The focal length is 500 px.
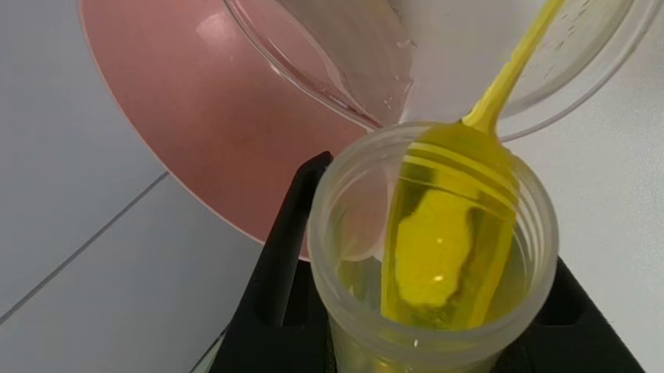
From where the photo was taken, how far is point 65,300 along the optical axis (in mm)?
375

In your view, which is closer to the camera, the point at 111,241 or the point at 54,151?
the point at 54,151

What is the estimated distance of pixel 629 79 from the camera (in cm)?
17.4

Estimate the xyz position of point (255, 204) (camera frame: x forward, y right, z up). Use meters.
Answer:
(0.262, -0.039, -0.009)

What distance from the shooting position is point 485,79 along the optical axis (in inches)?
8.48

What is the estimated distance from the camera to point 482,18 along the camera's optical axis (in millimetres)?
196

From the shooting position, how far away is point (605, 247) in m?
0.235

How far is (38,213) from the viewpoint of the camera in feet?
1.048

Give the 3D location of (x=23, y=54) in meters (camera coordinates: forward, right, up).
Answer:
(0.264, -0.157, 0.068)

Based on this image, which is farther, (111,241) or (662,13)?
(111,241)

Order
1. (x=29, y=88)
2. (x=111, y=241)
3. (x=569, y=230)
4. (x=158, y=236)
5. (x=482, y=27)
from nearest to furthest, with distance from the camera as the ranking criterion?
1. (x=482, y=27)
2. (x=569, y=230)
3. (x=29, y=88)
4. (x=111, y=241)
5. (x=158, y=236)

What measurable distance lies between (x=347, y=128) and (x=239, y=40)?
6.9cm

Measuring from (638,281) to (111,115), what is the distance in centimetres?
32.4

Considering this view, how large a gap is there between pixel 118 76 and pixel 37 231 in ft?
0.489

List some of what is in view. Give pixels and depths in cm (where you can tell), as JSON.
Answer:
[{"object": "pink bowl", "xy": [190, 100], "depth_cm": 25.9}, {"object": "beaker", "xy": [611, 30]}, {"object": "yellow tube", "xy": [436, 255]}]

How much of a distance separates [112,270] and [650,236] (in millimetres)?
374

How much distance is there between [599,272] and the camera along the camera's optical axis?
0.814 feet

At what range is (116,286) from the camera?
1.388 feet
